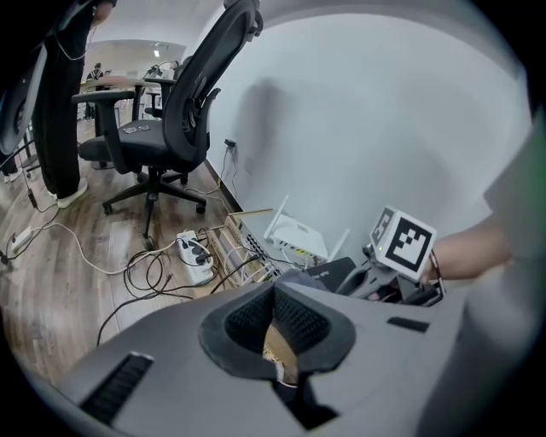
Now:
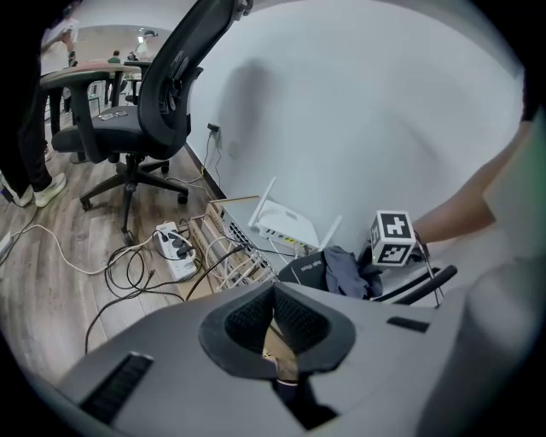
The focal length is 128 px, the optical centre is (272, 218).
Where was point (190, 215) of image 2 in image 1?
[208, 224]
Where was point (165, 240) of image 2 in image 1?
[185, 247]
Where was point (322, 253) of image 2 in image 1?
[331, 264]
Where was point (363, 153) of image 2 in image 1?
[370, 169]
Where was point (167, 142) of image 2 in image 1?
[189, 159]
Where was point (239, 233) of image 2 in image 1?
[255, 244]
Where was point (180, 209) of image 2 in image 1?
[198, 218]
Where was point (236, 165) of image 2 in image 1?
[252, 179]
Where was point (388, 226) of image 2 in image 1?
moved
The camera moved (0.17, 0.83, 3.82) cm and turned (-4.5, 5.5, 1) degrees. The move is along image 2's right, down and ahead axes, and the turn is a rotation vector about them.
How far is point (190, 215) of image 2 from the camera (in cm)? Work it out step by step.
Match in image 1: (208, 224)
Lens distortion: too large to triangulate
Depth ≈ 67.8 cm
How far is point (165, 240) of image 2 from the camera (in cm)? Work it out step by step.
Match in image 1: (185, 247)
Lens distortion: too large to triangulate
Depth ≈ 38.8 cm
